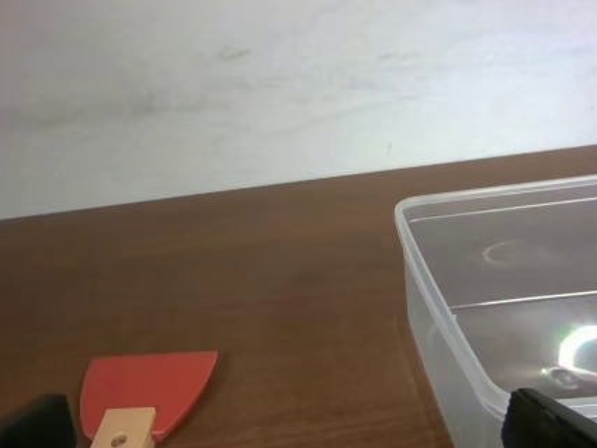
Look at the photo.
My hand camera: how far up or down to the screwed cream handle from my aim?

Down: 15.4 cm.

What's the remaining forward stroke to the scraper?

16.9 cm.

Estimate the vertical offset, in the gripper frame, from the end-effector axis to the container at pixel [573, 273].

Down: 9.5 cm.

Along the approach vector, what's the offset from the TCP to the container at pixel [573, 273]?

23.9 cm.

